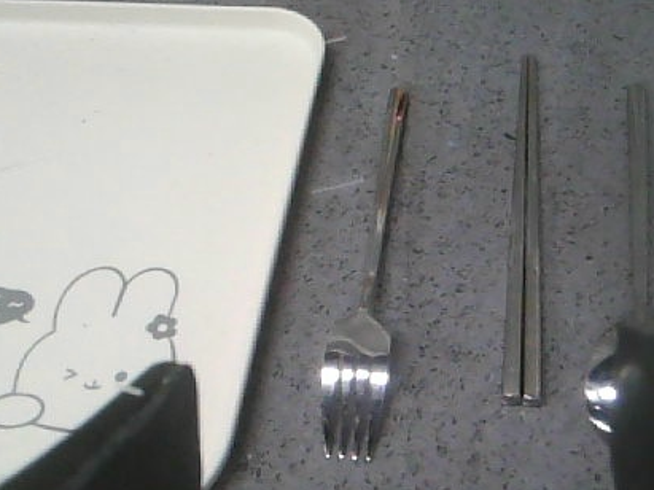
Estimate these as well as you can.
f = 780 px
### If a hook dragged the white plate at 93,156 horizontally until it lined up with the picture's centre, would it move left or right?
Right.

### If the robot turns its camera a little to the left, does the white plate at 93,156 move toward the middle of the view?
Yes.

